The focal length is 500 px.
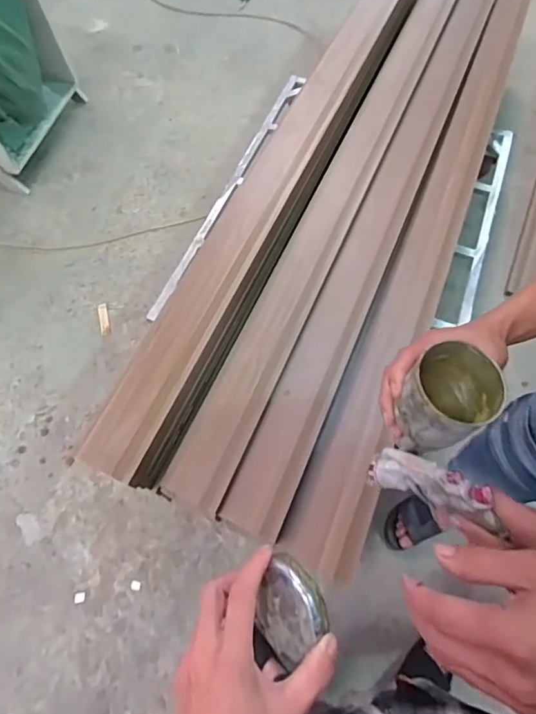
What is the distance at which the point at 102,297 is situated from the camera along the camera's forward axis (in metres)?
1.716

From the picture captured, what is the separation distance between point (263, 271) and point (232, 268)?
12.7cm

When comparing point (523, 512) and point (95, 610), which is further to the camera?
point (95, 610)

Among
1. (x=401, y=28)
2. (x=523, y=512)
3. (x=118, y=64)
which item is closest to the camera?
(x=523, y=512)

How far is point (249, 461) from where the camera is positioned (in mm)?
1133

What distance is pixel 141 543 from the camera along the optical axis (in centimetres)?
144.0

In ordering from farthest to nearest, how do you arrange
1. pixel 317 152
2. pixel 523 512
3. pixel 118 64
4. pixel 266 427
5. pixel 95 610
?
pixel 118 64 → pixel 95 610 → pixel 317 152 → pixel 266 427 → pixel 523 512

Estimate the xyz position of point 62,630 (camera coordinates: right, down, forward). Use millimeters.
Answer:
(-505, 652, 1380)

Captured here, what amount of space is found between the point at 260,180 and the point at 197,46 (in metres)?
1.505

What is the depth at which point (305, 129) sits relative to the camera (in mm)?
1229

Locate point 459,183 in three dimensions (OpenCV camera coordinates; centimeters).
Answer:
(56.6, -51.8, 139.8)

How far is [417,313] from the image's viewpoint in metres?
1.295

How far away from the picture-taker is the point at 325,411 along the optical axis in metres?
1.177

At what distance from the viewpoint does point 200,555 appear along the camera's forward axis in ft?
4.741

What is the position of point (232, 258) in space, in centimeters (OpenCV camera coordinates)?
(-8.1, -23.0, 110.5)

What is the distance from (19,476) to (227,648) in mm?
1313

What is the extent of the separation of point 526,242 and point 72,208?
1.712 metres

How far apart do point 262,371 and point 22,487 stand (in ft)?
2.726

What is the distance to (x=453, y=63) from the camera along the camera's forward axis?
153.6 cm

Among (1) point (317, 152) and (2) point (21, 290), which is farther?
(2) point (21, 290)

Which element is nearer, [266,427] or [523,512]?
[523,512]

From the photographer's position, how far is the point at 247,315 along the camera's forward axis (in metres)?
1.193

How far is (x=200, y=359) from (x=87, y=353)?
2.486ft
